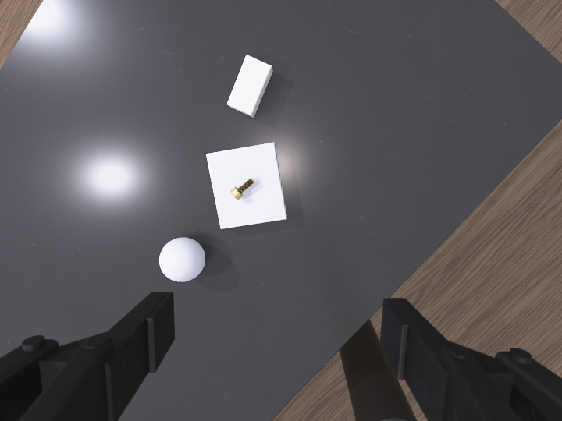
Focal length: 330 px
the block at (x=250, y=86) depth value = 0.388 m
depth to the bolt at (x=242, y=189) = 0.401 m
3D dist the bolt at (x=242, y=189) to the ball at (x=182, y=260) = 0.112 m
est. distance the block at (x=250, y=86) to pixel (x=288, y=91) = 0.052 m
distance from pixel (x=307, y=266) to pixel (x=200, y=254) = 0.144 m
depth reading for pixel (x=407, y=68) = 0.403 m
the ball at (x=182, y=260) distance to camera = 0.397 m
